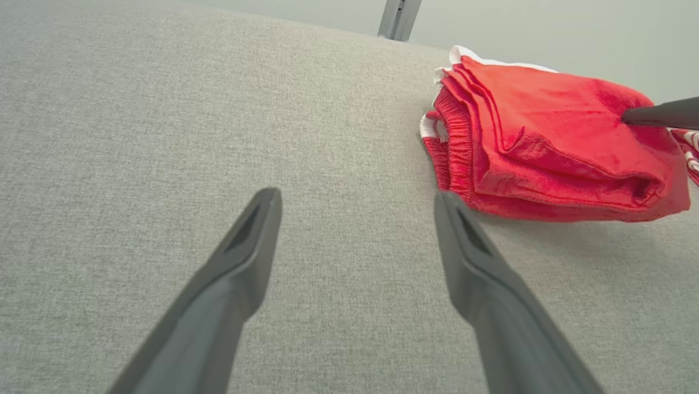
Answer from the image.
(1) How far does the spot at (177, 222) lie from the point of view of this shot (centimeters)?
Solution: That's 21.6 centimeters.
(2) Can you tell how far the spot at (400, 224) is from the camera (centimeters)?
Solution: About 25.3 centimeters from the camera.
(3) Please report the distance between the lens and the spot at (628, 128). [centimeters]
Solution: Around 26.5 centimeters.
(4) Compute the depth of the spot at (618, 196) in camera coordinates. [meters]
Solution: Around 0.242 meters.
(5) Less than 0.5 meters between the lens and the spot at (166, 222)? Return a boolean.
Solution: true
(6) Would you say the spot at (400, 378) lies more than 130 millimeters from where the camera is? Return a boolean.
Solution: true
